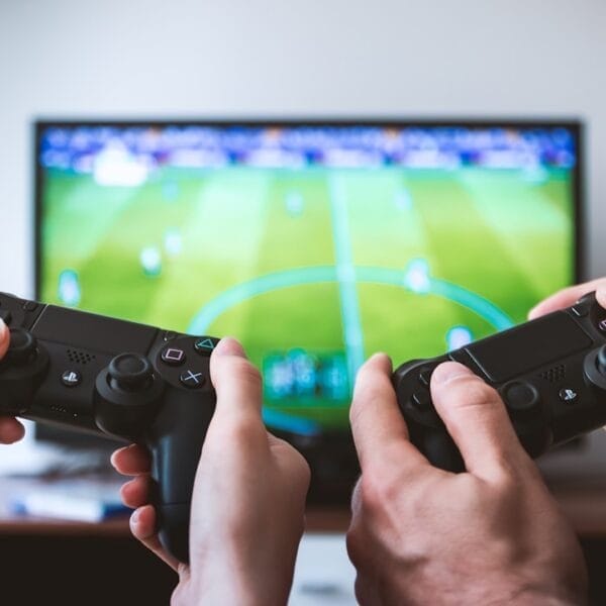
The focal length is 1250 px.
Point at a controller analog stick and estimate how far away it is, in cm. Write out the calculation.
Location: (130, 372)
Edge pixels: (107, 372), (153, 373)
Span in the image = √((153 − 107)² + (373 − 372)²) = 46 px
Real span ≈ 2.0 cm
Distance = focal length × real span / span in the image = 1250 × 2.0 / 46 = 54.3 cm
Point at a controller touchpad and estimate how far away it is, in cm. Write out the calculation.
Location: (529, 346)
Edge pixels: (476, 363), (583, 330)
Span in the image = √((583 − 476)² + (363 − 330)²) = 112 px
Real span ≈ 5.2 cm
Distance = focal length × real span / span in the image = 1250 × 5.2 / 112 = 58.0 cm
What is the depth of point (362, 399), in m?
0.552
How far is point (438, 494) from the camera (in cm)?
50.9
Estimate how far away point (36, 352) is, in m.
0.559
